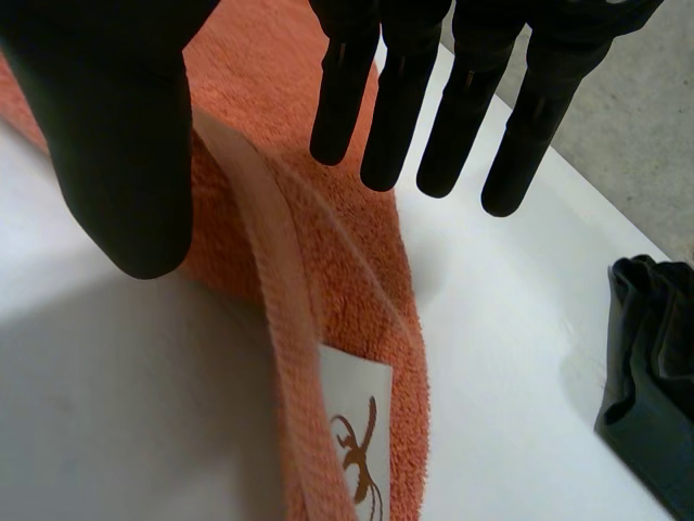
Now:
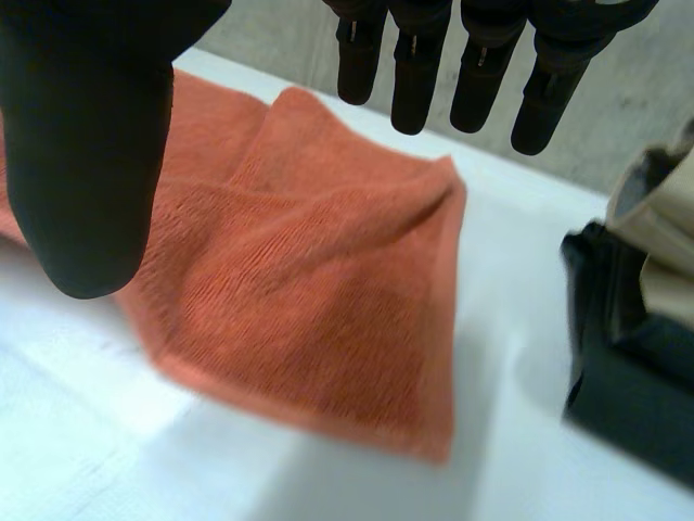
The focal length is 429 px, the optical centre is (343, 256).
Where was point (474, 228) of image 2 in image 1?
[541, 218]
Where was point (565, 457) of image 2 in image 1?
[591, 465]
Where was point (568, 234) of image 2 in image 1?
[623, 260]
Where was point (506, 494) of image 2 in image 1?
[541, 481]
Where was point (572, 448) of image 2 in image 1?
[597, 460]
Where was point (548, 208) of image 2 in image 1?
[601, 227]
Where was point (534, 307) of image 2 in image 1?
[581, 316]
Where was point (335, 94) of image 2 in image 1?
hidden
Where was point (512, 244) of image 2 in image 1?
[570, 248]
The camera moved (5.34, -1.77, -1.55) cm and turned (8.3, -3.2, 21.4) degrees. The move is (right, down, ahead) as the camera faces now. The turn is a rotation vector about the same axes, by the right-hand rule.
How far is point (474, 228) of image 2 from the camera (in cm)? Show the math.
Match in image 1: (541, 218)
Lens distortion: small
Corrected for the turn = (541, 218) rotated by (-8.3, 3.2, -21.4) degrees = (551, 204)
Parallax in x = 551 - 474 = 77 px
Pixels from centre = 551 - 343 = 208 px
Depth = (focal length * move right - pixels from centre * move ahead) / parallax = (429 * 5.34 - 208 * (-1.55)) / 77 = (2290.86 - (-322.4)) / 77 = 2613.26 / 77 = 33.9 cm
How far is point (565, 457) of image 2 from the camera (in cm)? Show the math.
Match in image 1: (591, 465)
Lens distortion: small
Corrected for the turn = (591, 465) rotated by (-8.3, 3.2, -21.4) degrees = (722, 431)
Parallax in x = 722 - 565 = 157 px
Pixels from centre = 722 - 343 = 379 px
Depth = (focal length * move right - pixels from centre * move ahead) / parallax = (429 * 5.34 - 379 * (-1.55)) / 157 = (2290.86 - (-587.45)) / 157 = 2878.31 / 157 = 18.3 cm
